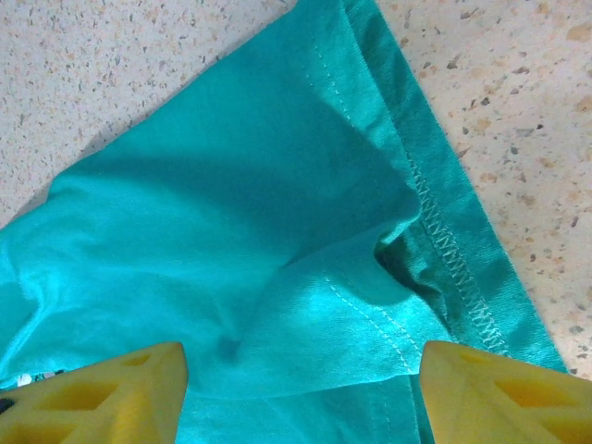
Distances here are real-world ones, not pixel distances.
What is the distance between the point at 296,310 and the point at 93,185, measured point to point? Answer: roughly 0.105 m
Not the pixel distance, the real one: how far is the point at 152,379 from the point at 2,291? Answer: The distance is about 0.232 m.
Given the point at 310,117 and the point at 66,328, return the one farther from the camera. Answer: That would be the point at 66,328.
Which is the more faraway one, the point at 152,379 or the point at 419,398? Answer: The point at 419,398 sits farther back.
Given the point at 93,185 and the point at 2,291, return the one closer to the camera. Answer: Pretty sure it's the point at 93,185.
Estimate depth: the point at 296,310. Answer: Its depth is about 0.121 m.
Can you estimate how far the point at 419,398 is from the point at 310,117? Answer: roughly 0.103 m
